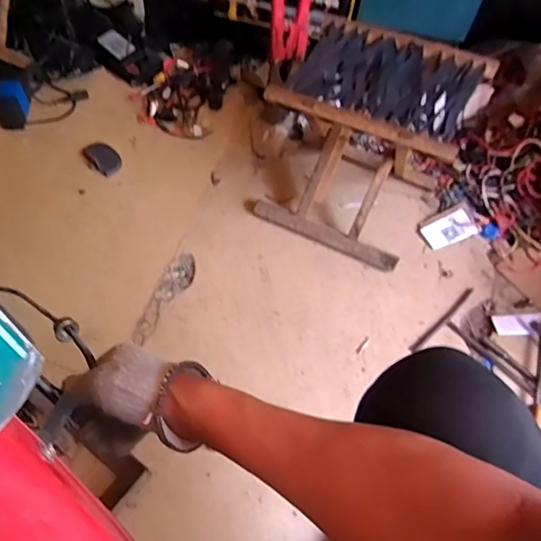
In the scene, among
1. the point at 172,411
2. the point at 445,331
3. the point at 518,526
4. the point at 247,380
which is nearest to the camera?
the point at 518,526

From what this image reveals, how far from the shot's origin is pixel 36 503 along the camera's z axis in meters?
0.267

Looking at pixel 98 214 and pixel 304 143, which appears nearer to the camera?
pixel 98 214

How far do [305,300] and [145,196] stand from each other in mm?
403

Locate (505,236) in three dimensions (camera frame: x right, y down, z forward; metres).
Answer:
(0.468, -0.065, 1.088)

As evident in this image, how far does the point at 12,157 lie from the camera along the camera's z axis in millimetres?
1117

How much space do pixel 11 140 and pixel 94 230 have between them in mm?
361

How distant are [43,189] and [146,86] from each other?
365 mm

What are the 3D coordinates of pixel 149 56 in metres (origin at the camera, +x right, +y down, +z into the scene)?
(-0.296, -0.511, 1.239)

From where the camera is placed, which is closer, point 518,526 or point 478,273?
point 518,526

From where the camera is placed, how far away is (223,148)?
116.4 centimetres

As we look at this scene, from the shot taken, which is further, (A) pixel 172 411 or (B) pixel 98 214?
(B) pixel 98 214

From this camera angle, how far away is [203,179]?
3.636ft

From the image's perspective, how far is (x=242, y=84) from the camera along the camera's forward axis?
4.159 ft

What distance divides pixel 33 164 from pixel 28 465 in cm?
98.4

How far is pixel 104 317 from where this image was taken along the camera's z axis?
35.01 inches

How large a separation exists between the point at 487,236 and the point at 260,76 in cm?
63.0

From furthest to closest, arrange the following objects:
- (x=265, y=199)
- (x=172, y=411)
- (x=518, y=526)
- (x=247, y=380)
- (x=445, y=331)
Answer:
(x=265, y=199)
(x=445, y=331)
(x=247, y=380)
(x=172, y=411)
(x=518, y=526)

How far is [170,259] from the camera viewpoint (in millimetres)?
988

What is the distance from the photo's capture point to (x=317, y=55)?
93.6 cm

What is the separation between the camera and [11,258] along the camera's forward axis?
95.1 cm

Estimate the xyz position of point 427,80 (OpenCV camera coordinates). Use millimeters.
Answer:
(246, -300, 870)

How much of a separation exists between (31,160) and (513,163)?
3.444ft
